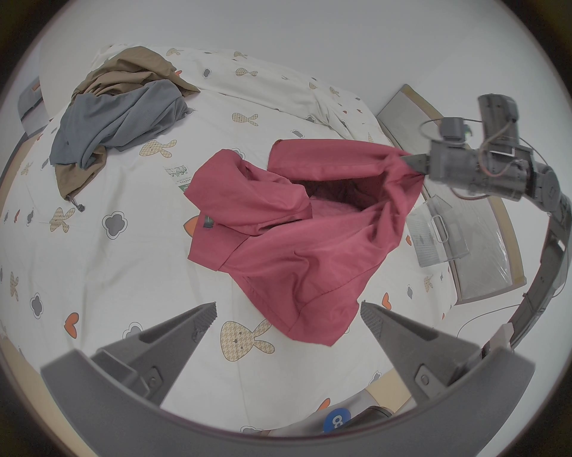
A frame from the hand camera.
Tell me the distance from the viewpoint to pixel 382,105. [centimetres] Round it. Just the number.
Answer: 93
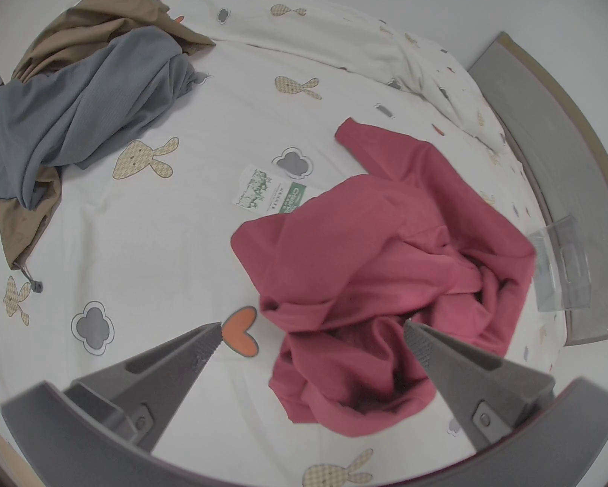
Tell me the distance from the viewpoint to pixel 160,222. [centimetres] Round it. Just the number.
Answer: 16
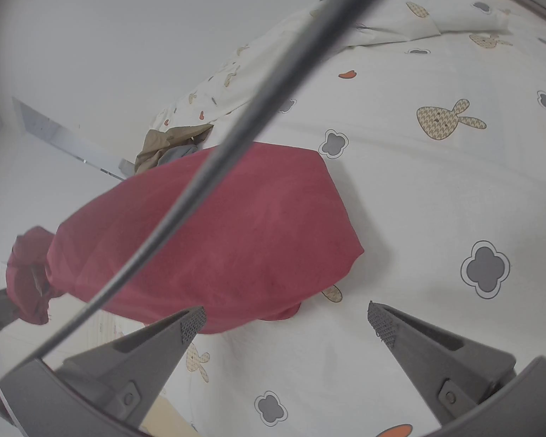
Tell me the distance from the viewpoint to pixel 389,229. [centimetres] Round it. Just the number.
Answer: 16
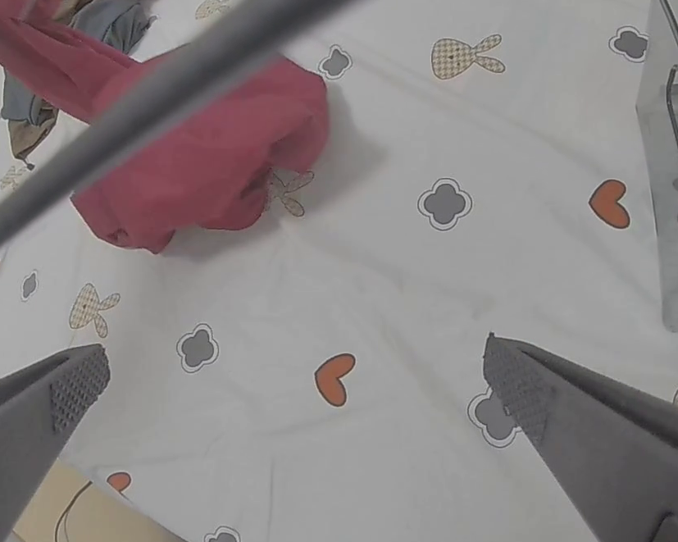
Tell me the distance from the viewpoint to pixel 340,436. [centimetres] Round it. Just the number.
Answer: 36
